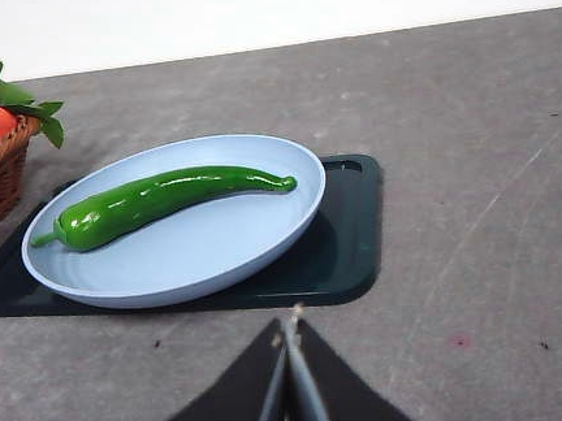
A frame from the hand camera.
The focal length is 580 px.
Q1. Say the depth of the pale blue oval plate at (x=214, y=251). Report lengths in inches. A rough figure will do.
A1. 15in

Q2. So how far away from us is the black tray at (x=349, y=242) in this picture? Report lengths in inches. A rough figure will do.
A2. 14in

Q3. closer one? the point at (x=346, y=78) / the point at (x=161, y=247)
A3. The point at (x=161, y=247)

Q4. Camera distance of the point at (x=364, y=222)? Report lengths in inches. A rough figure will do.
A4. 15in

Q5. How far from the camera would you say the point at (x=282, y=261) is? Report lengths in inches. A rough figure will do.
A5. 14in

